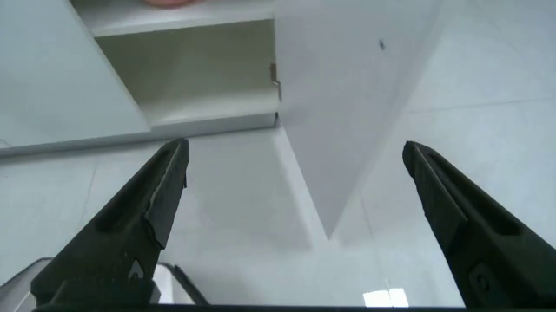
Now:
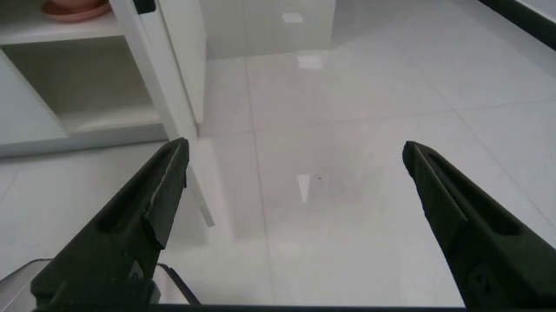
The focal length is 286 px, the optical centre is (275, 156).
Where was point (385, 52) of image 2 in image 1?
[466, 25]
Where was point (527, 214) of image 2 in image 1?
out of view
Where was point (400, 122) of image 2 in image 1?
[494, 111]
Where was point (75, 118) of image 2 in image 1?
[154, 108]
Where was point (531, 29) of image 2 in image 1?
out of view
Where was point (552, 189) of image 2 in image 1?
out of view
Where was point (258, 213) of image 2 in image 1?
[360, 214]
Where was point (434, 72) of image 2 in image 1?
[525, 50]
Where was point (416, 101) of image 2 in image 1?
[509, 86]
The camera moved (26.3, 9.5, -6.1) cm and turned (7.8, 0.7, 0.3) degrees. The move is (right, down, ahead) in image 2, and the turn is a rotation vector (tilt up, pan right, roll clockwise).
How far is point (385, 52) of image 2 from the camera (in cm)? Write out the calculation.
Match in image 1: (466, 25)
Lens distortion: small
Corrected for the turn = (466, 25) rotated by (-7.8, -0.7, -0.3) degrees = (451, 69)
Disparity in x = 451 − 385 = 66 px
Pixels from centre = 451 − 275 = 176 px
Depth = (focal length × move right − pixels from centre × move ahead) ÷ disparity = (286 × 26.3 − 176 × (-6.1)) ÷ 66 = (7521.8 − (-1073.6)) ÷ 66 = 8595.4 ÷ 66 = 130.2 cm
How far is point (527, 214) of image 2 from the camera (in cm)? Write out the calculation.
Match in image 1: out of view, so can't triangulate
Estimated depth ≈ 77.5 cm
